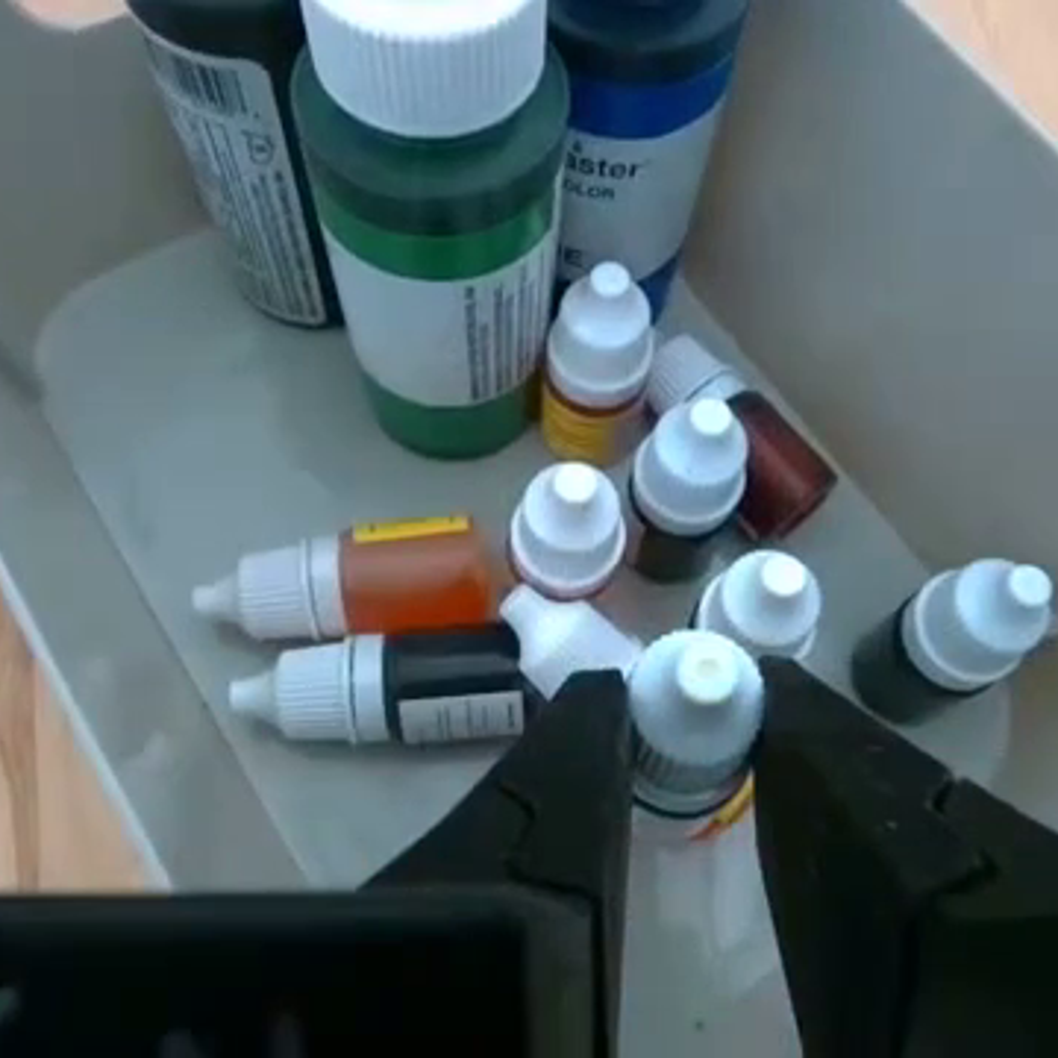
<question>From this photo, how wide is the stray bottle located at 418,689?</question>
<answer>0.016 m</answer>
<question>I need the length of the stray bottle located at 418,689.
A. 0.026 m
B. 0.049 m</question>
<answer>B</answer>
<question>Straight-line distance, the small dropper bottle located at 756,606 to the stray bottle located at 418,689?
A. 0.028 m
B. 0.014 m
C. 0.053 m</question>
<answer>C</answer>
